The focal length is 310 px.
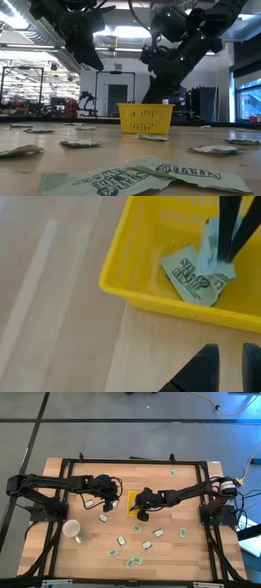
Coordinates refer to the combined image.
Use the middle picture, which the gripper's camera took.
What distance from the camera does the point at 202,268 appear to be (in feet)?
0.756

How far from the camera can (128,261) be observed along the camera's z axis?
24.8 centimetres

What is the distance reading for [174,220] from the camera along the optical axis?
0.932ft

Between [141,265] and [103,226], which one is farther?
[103,226]

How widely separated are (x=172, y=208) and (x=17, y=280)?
151mm

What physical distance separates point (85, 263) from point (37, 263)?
0.043 meters

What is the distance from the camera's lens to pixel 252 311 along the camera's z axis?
0.246 metres

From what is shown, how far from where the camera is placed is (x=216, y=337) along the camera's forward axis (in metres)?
0.245

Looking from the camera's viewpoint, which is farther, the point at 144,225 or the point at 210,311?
the point at 144,225

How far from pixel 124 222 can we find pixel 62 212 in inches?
4.24

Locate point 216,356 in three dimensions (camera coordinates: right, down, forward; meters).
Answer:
(0.026, 0.019, 0.090)

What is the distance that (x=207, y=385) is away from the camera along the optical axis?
70 millimetres

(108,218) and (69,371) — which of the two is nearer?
(69,371)

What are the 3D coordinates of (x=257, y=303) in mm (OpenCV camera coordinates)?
(109, 8, 249)

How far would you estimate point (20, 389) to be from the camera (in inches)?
9.92

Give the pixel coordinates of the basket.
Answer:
[170,297]

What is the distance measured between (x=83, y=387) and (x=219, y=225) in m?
0.159

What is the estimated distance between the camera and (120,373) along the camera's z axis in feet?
0.804
